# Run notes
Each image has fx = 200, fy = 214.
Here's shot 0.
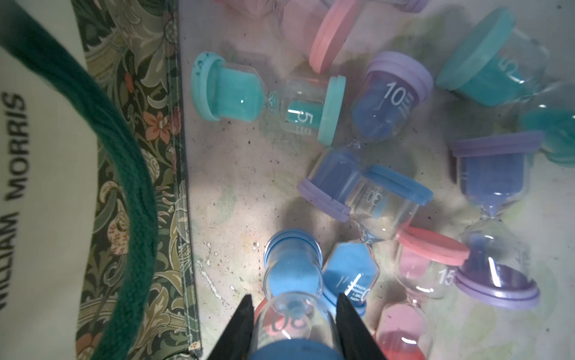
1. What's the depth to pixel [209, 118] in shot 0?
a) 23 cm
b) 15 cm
b
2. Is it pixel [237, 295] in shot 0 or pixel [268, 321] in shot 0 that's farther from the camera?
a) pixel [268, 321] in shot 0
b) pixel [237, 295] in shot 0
b
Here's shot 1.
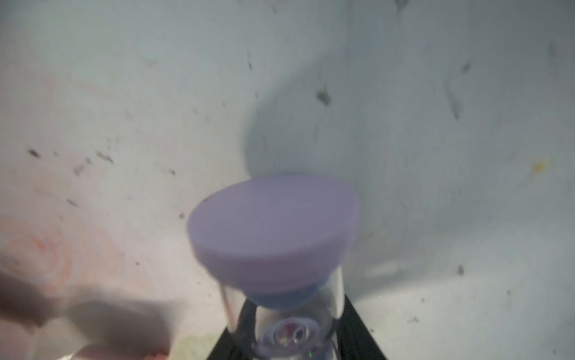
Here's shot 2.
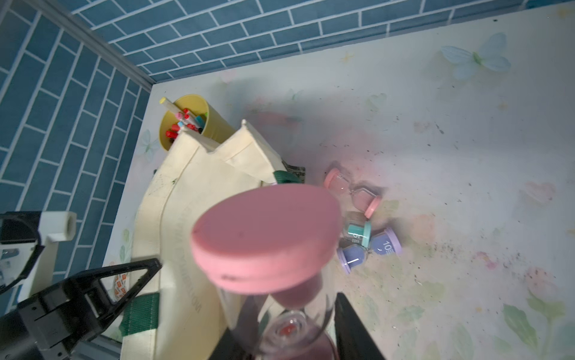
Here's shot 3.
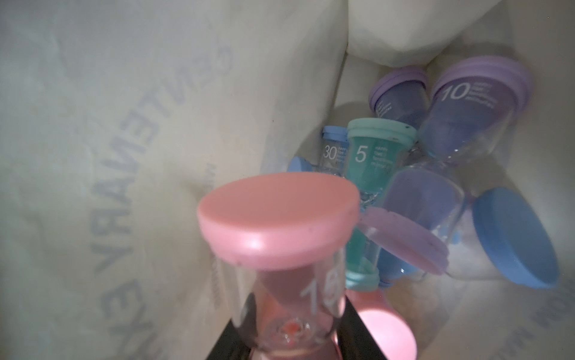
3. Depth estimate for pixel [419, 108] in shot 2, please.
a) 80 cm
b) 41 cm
b
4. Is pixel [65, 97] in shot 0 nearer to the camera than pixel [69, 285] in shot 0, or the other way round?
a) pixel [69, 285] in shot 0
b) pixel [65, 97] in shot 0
b
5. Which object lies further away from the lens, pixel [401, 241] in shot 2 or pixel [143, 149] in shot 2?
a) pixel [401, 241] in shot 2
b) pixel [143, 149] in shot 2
b
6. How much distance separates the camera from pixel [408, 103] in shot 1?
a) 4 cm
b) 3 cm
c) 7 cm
c
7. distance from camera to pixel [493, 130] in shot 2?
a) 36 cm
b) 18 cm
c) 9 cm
a
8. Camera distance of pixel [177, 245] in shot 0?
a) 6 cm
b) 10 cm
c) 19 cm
c
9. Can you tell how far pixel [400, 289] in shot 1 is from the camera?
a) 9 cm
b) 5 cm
a
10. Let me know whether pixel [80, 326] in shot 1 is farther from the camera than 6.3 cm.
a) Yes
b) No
a
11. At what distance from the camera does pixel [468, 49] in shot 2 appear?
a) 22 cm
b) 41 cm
b
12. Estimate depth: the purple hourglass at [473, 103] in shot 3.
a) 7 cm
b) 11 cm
b
